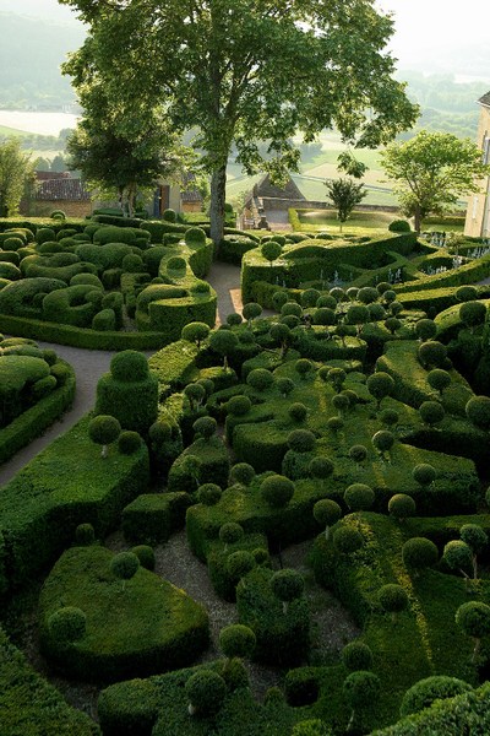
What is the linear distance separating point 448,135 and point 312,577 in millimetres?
40166

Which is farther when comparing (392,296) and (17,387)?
(392,296)

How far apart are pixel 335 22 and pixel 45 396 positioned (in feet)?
80.5

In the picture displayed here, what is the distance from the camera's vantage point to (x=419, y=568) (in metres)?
14.1

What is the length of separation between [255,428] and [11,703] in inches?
375

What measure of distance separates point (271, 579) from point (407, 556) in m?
2.72

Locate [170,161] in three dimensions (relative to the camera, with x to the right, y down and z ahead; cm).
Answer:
(-495, -1380, 4928)

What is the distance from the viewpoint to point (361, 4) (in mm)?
36375

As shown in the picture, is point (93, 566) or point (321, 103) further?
point (321, 103)

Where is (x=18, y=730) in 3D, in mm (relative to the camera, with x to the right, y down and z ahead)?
(-3243, 5194, 10578)

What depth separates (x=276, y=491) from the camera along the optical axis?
1552cm

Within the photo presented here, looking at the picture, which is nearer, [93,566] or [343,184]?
[93,566]

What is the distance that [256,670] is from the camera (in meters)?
13.1

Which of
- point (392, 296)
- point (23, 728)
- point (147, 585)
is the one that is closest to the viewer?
point (23, 728)

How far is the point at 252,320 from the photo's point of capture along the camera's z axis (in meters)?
26.2

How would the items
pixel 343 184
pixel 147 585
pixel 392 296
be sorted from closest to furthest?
1. pixel 147 585
2. pixel 392 296
3. pixel 343 184

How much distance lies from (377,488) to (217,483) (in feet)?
12.7

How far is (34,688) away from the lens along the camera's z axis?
1139cm

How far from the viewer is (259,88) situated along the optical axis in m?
34.0

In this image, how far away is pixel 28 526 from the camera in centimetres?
1485

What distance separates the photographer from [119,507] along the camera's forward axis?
16750 mm

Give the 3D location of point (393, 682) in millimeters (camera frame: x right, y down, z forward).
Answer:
(2385, 5034, 11812)

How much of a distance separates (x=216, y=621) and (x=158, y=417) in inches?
258
